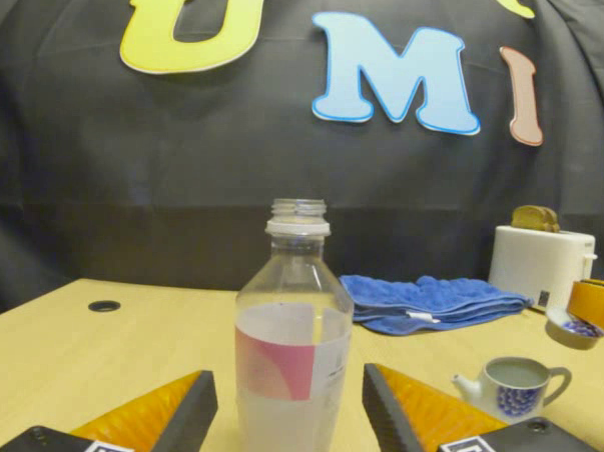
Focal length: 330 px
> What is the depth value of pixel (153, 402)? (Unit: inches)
About 3.9 in
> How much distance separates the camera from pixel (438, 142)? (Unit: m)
About 0.586 m
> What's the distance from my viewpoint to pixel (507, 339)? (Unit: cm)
About 38.8 cm
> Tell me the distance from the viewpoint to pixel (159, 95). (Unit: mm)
About 524 mm
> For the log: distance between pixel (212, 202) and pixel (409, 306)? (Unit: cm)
About 38.6 cm
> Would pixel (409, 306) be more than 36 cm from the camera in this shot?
Yes
